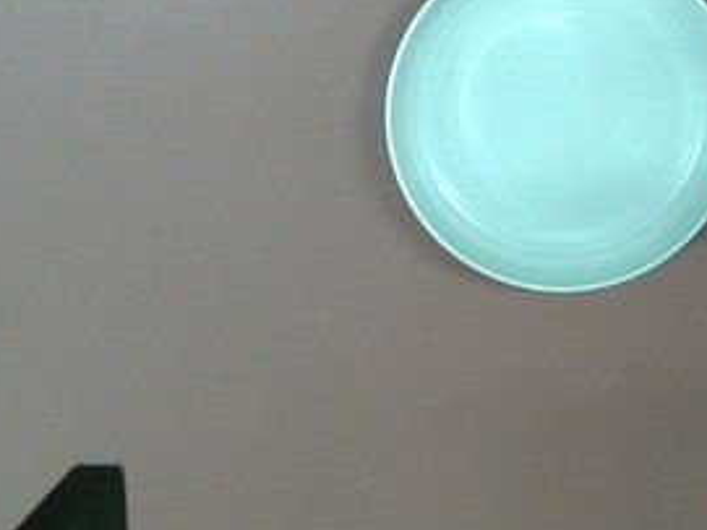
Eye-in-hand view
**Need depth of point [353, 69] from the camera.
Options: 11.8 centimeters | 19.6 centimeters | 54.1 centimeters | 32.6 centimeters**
54.1 centimeters

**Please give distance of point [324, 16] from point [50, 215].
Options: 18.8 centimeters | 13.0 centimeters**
18.8 centimeters

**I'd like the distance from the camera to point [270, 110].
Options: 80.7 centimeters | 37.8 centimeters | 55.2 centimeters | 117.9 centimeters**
55.2 centimeters

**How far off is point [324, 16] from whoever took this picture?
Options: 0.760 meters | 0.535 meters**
0.535 meters

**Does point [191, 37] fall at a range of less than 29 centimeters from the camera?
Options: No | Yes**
No

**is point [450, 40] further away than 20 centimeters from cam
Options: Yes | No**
Yes

